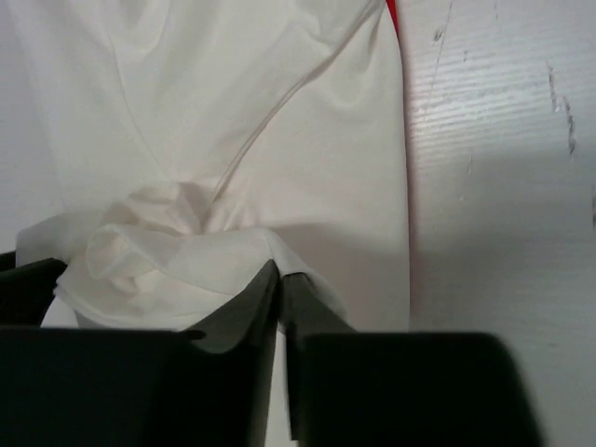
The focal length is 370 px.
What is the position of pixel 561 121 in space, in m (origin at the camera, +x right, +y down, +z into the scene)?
(0.108, -0.044, 0.148)

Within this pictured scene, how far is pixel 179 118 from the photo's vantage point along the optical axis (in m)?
0.211

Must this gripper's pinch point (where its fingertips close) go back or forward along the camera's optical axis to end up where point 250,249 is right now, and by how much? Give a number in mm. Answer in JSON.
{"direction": "forward", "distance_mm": 43}

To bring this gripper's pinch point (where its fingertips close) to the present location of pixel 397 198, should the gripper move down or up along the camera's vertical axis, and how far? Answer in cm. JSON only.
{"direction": "up", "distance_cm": 3.1}

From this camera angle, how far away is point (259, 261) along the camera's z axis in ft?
0.627

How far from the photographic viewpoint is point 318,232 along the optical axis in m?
0.196

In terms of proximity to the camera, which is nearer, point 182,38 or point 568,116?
point 568,116

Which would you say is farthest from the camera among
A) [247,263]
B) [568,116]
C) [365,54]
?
[247,263]

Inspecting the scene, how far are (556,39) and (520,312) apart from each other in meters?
0.117

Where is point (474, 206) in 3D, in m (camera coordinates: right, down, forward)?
(0.081, -0.011, 0.168)

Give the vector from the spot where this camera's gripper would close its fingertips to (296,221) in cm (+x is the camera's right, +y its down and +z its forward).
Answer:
(0.5, -2.1, 4.9)

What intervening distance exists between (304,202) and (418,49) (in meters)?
0.091

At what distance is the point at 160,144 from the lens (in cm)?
21.7

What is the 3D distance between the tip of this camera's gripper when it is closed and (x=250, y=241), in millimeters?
49

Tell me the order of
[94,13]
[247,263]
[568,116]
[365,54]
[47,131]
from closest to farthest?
[568,116] < [365,54] < [247,263] < [94,13] < [47,131]

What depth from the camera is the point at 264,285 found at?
0.111 m

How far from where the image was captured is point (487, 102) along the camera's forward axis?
158mm

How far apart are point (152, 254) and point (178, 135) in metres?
0.071

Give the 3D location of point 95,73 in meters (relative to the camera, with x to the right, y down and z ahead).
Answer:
(-0.128, -0.098, 0.227)

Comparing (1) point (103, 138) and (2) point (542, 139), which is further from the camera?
(1) point (103, 138)

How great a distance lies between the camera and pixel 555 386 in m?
0.167

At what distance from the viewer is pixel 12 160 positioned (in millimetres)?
317

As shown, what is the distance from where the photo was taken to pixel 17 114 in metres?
0.302

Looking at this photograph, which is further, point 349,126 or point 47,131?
point 47,131

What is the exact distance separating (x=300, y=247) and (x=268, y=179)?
0.136 feet

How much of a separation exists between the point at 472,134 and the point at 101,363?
17.1 cm
